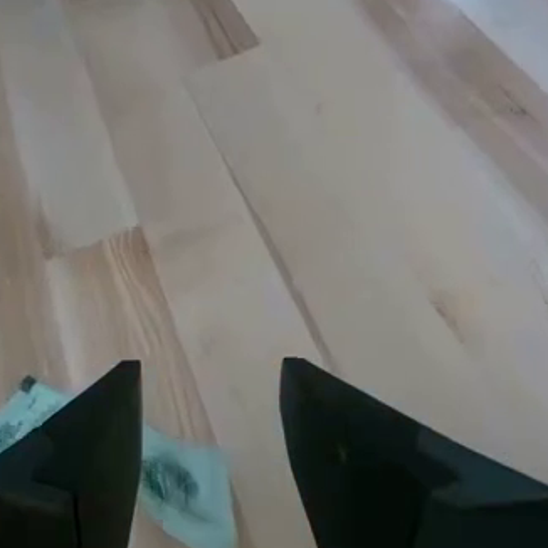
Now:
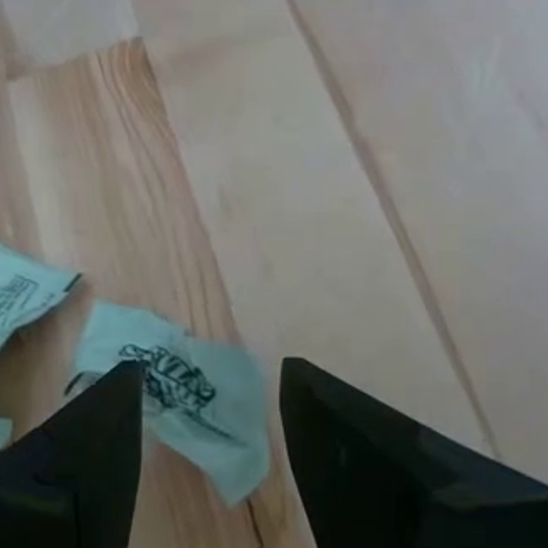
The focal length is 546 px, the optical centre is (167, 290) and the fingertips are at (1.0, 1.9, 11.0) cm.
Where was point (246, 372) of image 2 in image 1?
[220, 469]
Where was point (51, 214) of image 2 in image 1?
[77, 358]
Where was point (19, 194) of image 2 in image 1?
[53, 344]
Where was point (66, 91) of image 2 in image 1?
[87, 267]
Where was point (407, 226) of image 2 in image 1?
[332, 352]
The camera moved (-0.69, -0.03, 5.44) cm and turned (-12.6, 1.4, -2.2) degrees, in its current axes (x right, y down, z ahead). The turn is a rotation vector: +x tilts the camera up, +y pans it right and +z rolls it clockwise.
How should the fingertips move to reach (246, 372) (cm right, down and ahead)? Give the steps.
Match in image 1: (220, 469)
Lens distortion: small
With the camera's turn undone = (220, 469) rotated by (12.6, -1.4, 2.2) degrees = (200, 344)
Shift in x = 200 - 246 = -46 px
Pixels from centre = 200 - 167 = 33 px
Depth = (focal length * move right - pixels from centre * move ahead) / shift = (546 * (-0.69) - 33 * 5.44) / (-46) = (-376.74 - 179.52) / (-46) = -556.26 / (-46) = 12.1 cm
Right of the camera = (x - centre x) * depth / focal length = (246 - 167) * 12.1 / 546 = 1.8 cm
Down from the camera = (y - centre y) * depth / focal length = (372 - 290) * 12.1 / 546 = 1.8 cm
Offset = (right, down, depth) - fingertips = (1.8, 1.8, 12.1) - (1.0, 1.9, 11.0) = (0.8, -0.1, 1.1) cm
Between the fingers? maybe
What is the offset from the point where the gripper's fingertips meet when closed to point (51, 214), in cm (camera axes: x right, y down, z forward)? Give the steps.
Match in image 1: (77, 358)
Lens distortion: small
With the camera's turn undone = (77, 358) rotated by (12.6, -1.4, 2.2) degrees = (63, 234)
Shift in y = 234 - 214 = 20 px
Pixels from centre = 234 - 290 = -56 px
Depth = (focal length * move down - pixels from centre * move ahead) / shift = (546 * (-0.03) - (-56) * 5.44) / 20 = (-16.38 - (-304.64)) / 20 = 288.26 / 20 = 14.4 cm
Right of the camera = (x - centre x) * depth / focal length = (51 - 167) * 14.4 / 546 = -3.1 cm
Down from the camera = (y - centre y) * depth / focal length = (214 - 290) * 14.4 / 546 = -2.0 cm
Offset = (right, down, depth) - fingertips = (-3.1, -2.0, 14.4) - (1.0, 1.9, 11.0) = (-4.1, -3.9, 3.4) cm
Between the fingers? no
